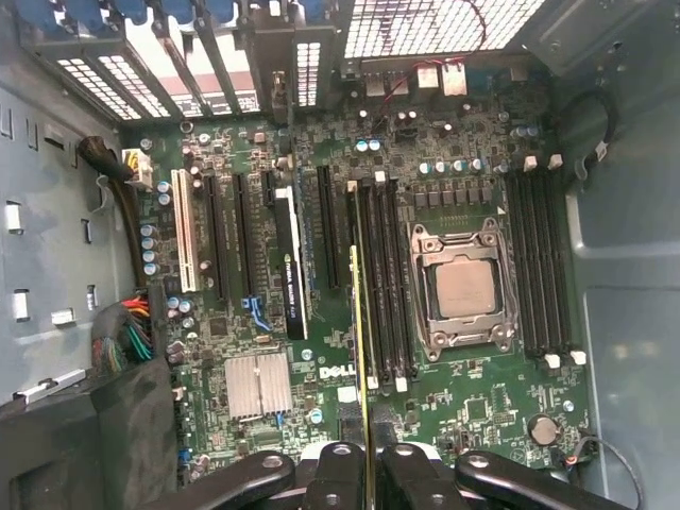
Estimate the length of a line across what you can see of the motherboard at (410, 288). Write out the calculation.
Physical size ≈ 29.9 cm
Endpoints: (168, 317), (568, 270)
Size in pixels = √((568 − 168)² + (317 − 270)²) = 403 px
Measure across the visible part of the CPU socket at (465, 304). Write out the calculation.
Physical size ≈ 8.3 cm
Endpoints: (458, 233), (470, 344)
Size in pixels = √((470 − 458)² + (344 − 233)²) = 112 px
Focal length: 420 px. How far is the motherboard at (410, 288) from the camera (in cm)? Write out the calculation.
Depth = focal length × physical size / size in pixels = 420 × 29.9 / 403 = 31.2 cm
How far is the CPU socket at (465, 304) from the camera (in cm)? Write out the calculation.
Depth = focal length × physical size / size in pixels = 420 × 8.3 / 112 = 31.1 cm
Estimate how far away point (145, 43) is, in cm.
20.9
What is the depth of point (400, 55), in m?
0.28
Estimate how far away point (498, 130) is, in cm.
32.5
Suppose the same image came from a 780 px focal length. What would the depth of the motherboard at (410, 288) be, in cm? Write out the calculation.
Depth = focal length × physical size / size in pixels = 780 × 29.9 / 403 = 57.9 cm
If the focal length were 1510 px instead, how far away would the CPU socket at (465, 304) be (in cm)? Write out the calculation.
Depth = focal length × physical size / size in pixels = 1510 × 8.3 / 112 = 111.9 cm
